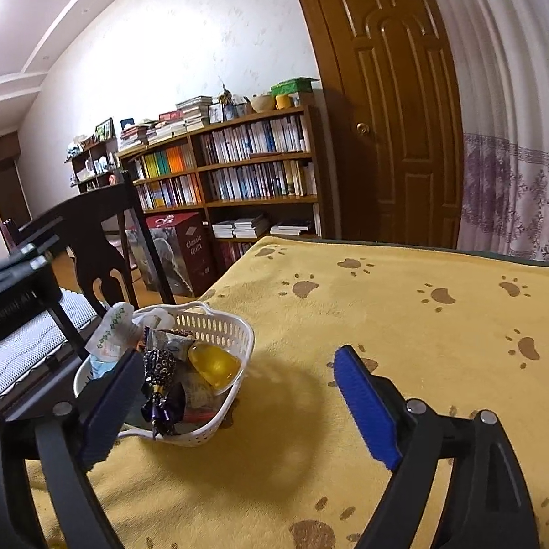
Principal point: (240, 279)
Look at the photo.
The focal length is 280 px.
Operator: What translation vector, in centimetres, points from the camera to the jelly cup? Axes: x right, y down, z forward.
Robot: [-2.2, 7.8, 24.1]
